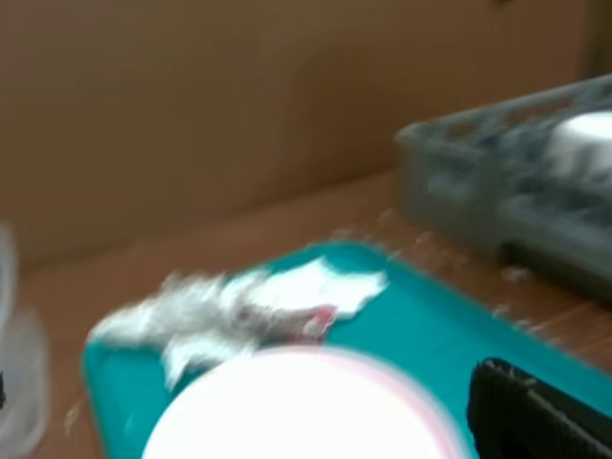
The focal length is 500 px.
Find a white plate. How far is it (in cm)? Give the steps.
Location: (299, 411)
Endpoints: (167, 410), (441, 410)
Apparent size = 441 - 167 = 274 px
Real size ~ 17.4 cm
Depth = focal length * real size / apparent size = 500 * 17.4 / 274 = 31.8 cm
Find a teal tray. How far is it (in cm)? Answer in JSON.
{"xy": [421, 329], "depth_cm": 40.7}
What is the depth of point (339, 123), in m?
0.71
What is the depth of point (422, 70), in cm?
75.0
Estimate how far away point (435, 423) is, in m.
0.30
